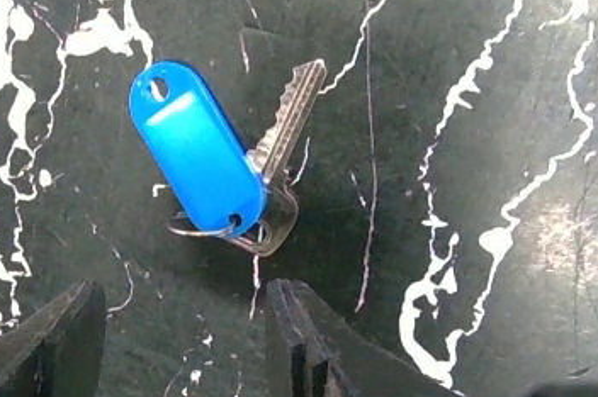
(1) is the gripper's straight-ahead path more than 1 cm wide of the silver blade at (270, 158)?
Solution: Yes.
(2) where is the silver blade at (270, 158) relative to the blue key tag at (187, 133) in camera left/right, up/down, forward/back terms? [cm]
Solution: Right by 2.1 cm; down by 0.7 cm; back by 0.1 cm.
